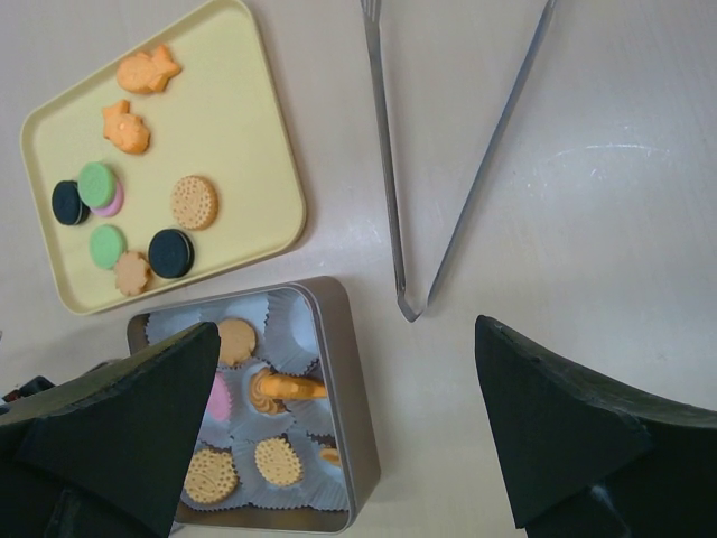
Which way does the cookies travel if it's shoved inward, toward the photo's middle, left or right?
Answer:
right
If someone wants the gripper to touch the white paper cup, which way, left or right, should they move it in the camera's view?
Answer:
left
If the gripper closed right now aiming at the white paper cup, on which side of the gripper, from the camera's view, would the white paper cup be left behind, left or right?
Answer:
left
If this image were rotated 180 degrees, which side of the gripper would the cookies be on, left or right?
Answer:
right
